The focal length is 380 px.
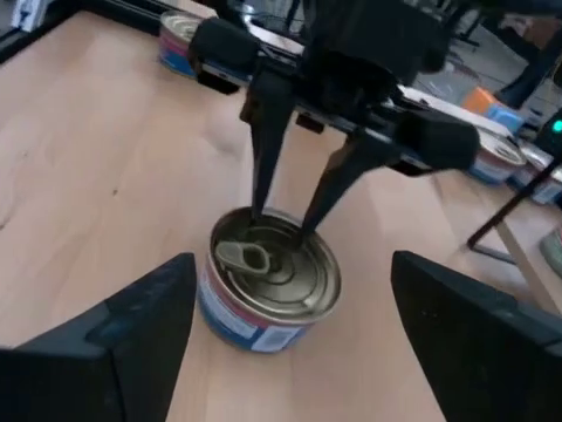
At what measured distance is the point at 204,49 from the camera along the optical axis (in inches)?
9.11

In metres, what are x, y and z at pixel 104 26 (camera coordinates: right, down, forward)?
(-0.214, -0.224, 0.443)

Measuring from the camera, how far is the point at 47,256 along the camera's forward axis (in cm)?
21.7

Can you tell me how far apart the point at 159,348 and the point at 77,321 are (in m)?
0.018

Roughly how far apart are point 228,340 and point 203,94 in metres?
0.284

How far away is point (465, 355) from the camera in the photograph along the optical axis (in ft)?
0.252

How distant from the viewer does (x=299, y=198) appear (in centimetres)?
35.0

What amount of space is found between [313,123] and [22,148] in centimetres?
21.2

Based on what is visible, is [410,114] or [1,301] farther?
[410,114]

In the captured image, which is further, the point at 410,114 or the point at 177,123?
the point at 177,123

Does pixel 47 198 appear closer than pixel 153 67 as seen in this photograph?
Yes

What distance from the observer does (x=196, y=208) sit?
29.3 centimetres

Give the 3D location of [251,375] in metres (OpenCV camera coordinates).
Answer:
(-0.018, 0.096, 0.220)

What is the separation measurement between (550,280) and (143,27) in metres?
0.507

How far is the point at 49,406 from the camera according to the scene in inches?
1.69

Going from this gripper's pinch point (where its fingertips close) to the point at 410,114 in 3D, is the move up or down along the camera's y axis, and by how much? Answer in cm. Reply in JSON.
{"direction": "up", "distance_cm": 8.2}

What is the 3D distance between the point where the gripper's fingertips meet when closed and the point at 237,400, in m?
0.133

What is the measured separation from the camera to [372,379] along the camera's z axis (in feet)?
0.824

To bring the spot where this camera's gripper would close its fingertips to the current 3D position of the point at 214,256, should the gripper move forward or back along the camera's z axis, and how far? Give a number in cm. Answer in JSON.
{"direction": "forward", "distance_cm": 10.7}

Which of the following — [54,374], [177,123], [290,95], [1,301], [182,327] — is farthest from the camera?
[177,123]

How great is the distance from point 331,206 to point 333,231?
0.089 m

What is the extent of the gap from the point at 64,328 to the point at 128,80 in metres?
0.374

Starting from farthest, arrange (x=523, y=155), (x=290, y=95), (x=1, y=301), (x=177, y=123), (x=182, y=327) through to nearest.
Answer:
(x=523, y=155)
(x=177, y=123)
(x=290, y=95)
(x=1, y=301)
(x=182, y=327)

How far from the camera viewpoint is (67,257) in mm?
222

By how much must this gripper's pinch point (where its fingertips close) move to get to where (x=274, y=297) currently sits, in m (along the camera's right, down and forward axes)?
(-0.006, 0.030, 0.104)

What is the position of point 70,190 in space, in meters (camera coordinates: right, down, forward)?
(-0.148, -0.014, 0.256)

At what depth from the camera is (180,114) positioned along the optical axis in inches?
14.67
